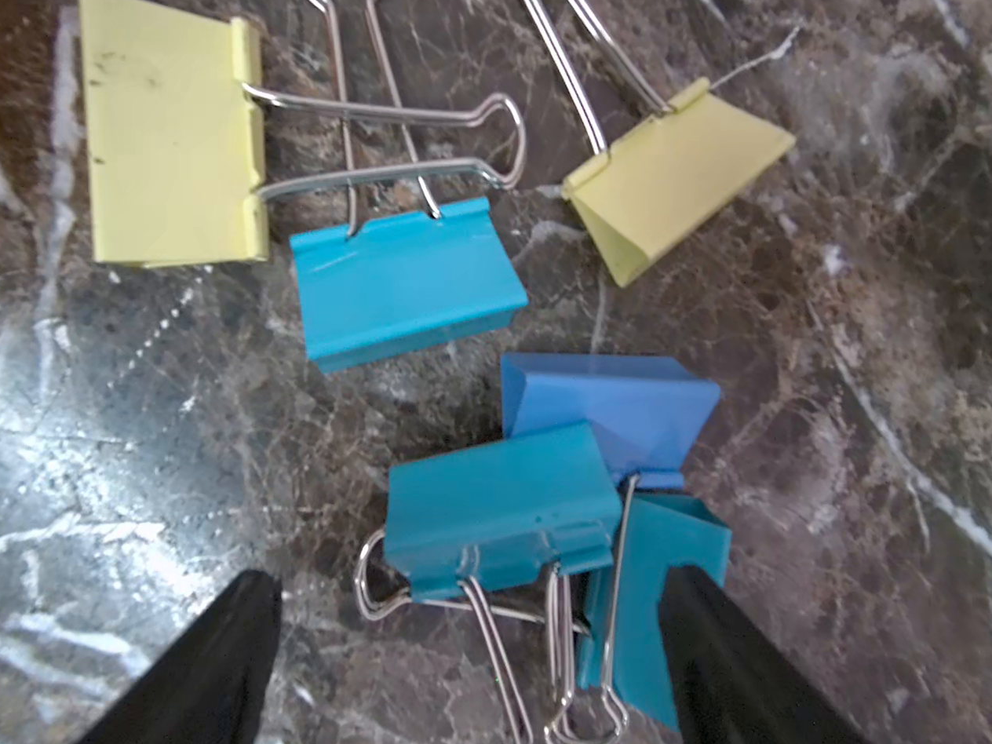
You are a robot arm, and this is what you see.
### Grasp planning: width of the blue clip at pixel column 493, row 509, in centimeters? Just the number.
3.3

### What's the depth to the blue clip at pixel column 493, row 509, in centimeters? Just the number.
11.4

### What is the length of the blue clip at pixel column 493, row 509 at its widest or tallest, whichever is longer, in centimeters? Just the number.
5.0

